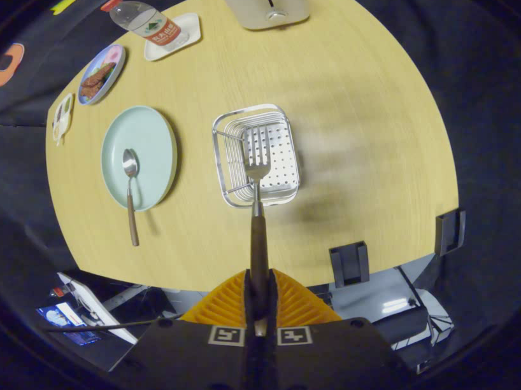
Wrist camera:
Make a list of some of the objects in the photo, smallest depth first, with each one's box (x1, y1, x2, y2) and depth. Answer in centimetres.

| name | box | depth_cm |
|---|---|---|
| black plastic bracket | [330, 242, 369, 288] | 25.4 |
| light green plate | [101, 106, 177, 211] | 31.1 |
| spoon | [122, 149, 139, 246] | 31.9 |

